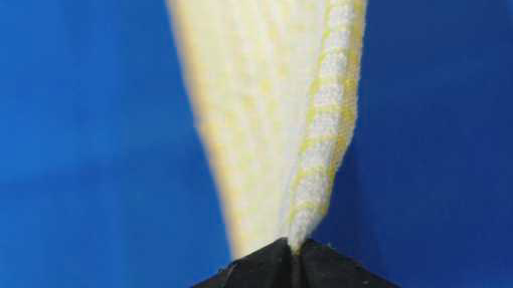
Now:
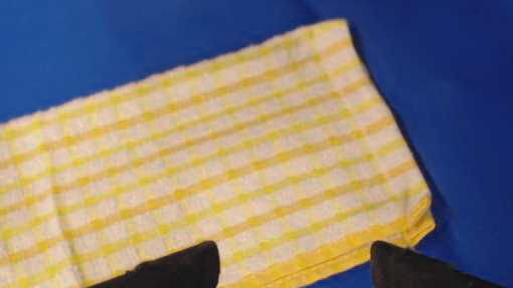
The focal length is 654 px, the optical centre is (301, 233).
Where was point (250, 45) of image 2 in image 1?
out of view
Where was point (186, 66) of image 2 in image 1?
out of view
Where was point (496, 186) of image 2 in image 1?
out of view
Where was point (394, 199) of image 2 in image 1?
out of view
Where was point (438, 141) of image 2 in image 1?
out of view
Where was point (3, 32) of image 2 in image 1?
out of view
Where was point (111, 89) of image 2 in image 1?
out of view
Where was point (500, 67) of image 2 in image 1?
out of view
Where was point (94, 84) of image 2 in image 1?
out of view
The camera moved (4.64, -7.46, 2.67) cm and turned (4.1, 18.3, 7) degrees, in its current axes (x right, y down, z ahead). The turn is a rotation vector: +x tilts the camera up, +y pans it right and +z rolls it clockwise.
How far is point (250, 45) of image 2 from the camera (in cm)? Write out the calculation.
In image 1: out of view, so can't triangulate
Depth ≈ 36.1 cm
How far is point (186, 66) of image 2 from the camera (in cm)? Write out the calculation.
In image 1: out of view, so can't triangulate
Depth ≈ 35.3 cm
